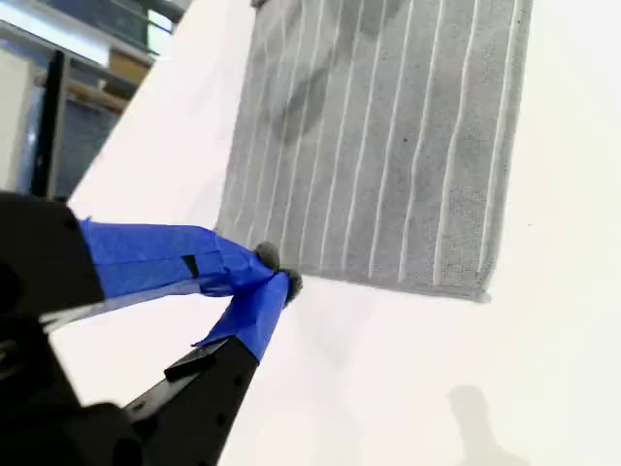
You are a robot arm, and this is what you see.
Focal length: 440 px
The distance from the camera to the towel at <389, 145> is 287 mm.
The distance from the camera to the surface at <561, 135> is 213 mm.
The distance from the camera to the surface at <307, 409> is 302 mm.
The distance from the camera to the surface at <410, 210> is 264 mm.
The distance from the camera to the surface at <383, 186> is 282 mm.
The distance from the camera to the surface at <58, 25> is 2561 mm.
